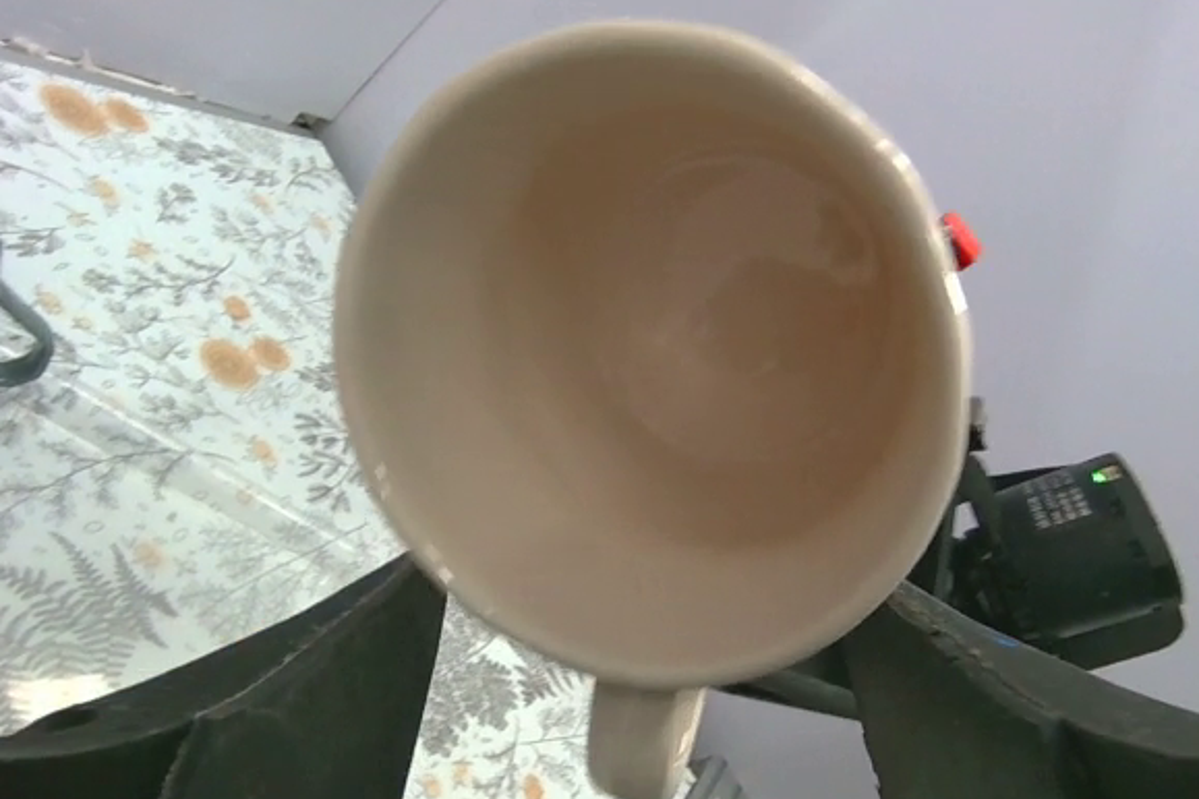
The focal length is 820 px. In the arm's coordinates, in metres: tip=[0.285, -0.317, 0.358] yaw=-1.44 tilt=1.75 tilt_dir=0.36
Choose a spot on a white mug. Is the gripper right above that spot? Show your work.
White mug: pixel (531, 354)
Where the gripper would land: (639, 575)
Gap right in the image ≈ -0.040 m
Gap up in the image ≈ 0.018 m
Image right, in the arm's axes = (cos(yaw), sin(yaw)) = (cos(-1.44), sin(-1.44)) = (0.130, -0.991)
Image up, in the arm's axes = (-sin(yaw), cos(yaw)) = (0.991, 0.130)
Move = gap right · image right + gap up · image up = -0.040 · (0.130, -0.991) + 0.018 · (0.991, 0.130) = (0.013, 0.042) m
Goal = tip + move = (0.285, -0.317) + (0.013, 0.042) = (0.298, -0.275) m
Distance to move = √(0.013² + 0.042²) = 0.044 m
Lined up (within 0.02 m)? 0.044 ≥ 0.02, so no
